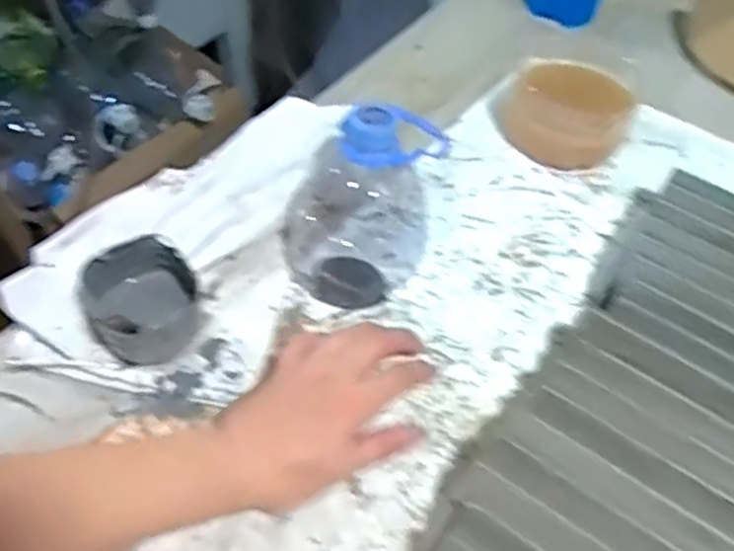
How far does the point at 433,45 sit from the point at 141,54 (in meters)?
0.755

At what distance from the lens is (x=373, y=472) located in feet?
1.458

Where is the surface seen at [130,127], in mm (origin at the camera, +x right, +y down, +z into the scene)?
(-393, -245, 1231)

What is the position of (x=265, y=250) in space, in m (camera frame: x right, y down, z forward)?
(-0.074, -0.018, 0.543)

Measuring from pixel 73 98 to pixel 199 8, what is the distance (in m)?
0.506

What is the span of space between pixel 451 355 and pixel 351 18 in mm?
1267

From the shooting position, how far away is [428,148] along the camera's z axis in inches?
18.65

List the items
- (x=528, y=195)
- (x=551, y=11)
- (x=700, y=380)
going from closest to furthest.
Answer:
(x=700, y=380), (x=528, y=195), (x=551, y=11)

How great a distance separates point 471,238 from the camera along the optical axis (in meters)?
0.566

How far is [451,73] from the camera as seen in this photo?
69.8 cm

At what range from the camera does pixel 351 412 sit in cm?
43.0

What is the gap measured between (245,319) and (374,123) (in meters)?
0.160

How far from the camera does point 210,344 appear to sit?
495mm

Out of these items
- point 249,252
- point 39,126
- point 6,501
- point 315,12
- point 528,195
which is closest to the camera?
point 6,501

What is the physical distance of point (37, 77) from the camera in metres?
1.185

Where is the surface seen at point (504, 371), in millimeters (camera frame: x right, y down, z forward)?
(92, 64, 494)

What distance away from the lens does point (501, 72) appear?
699mm

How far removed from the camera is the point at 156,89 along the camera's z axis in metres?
1.305

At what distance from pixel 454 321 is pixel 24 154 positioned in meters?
1.054

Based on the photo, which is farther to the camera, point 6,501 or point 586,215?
point 586,215

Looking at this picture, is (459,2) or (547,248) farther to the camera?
(459,2)

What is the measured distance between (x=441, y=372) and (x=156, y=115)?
939mm
